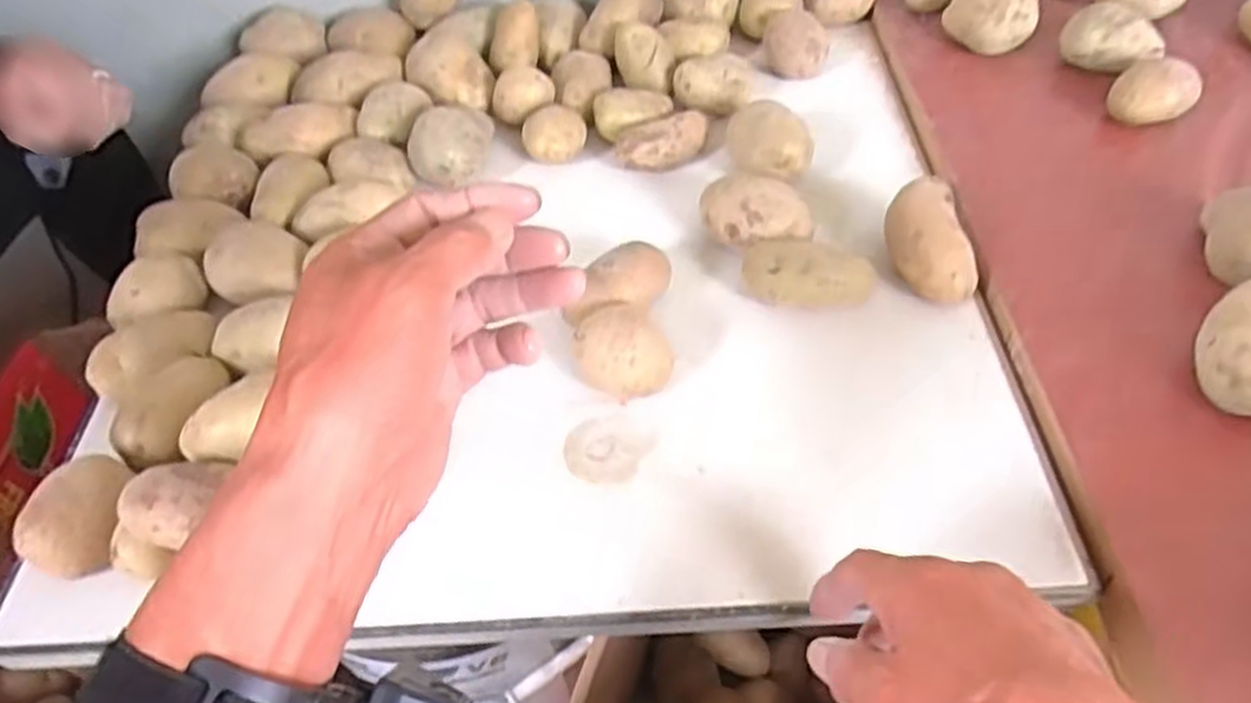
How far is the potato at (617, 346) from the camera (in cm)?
52.3
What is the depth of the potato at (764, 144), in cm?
63.4
